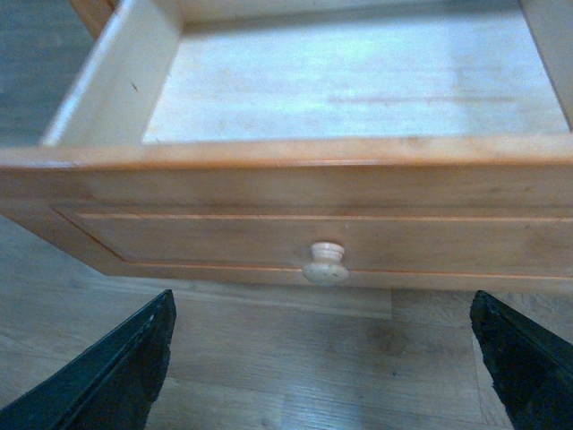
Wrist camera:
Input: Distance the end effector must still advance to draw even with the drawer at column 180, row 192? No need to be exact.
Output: 0.07 meters forward.
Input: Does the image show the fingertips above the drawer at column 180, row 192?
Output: No.
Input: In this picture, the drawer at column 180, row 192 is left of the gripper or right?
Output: Left, that's it.
